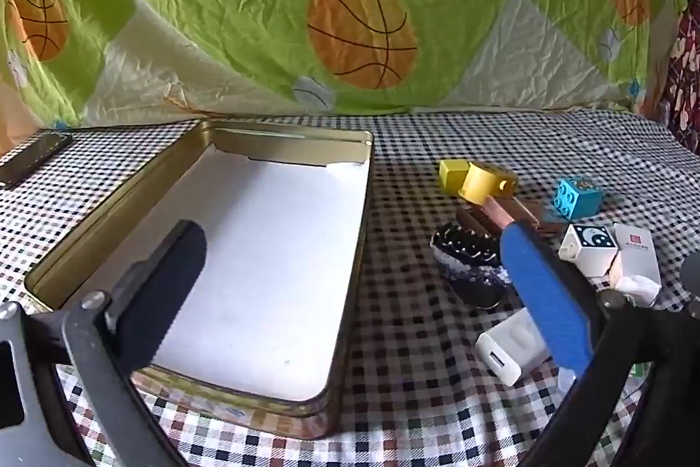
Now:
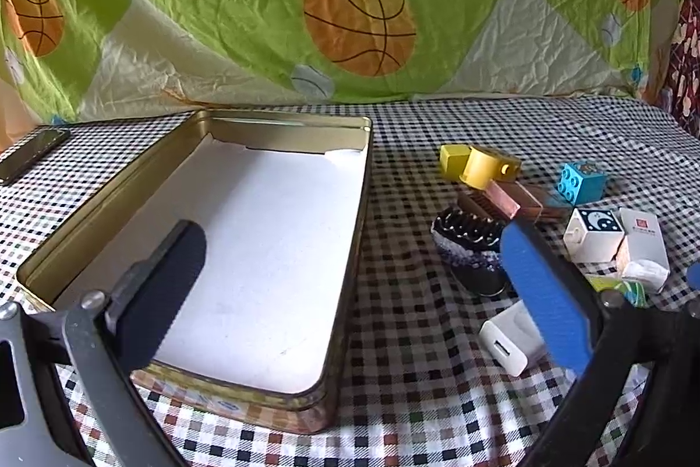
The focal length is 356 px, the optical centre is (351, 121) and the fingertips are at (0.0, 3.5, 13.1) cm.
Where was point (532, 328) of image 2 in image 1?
[528, 339]
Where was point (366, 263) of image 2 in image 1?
[367, 276]
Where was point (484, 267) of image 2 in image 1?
[481, 281]
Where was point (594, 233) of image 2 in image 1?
[588, 249]
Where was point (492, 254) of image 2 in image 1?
[489, 269]
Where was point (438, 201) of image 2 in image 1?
[437, 215]
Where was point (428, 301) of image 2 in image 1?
[426, 313]
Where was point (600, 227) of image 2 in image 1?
[594, 243]
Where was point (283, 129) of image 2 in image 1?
[285, 141]
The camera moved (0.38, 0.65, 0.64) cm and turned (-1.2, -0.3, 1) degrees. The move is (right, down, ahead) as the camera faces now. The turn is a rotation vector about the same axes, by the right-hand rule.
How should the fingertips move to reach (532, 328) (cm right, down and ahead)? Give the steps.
In image 1: (528, 339)
Lens distortion: too large to triangulate
Depth ≈ 15.2 cm
Right of the camera ≈ 9.9 cm
Down from the camera ≈ 11.3 cm
From the fingertips = (right, down, depth) − fingertips = (9.9, 11.3, 15.2) − (0.0, 3.5, 13.1) = (9.9, 7.8, 2.1) cm
Between the fingers? no
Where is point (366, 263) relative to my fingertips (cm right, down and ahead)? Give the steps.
In image 1: (367, 276)
Lens distortion: small
With the camera's turn undone = (367, 276) rotated by (1.2, 0.3, -1) degrees = (371, 267)
Shift in x = 371 − 366 = 5 px, too small to triangulate
Depth ≈ 23.7 cm
Right of the camera ≈ 1.0 cm
Down from the camera ≈ 10.0 cm
From the fingertips = (right, down, depth) − fingertips = (1.0, 10.0, 23.7) − (0.0, 3.5, 13.1) = (1.0, 6.5, 10.6) cm
Between the fingers? no
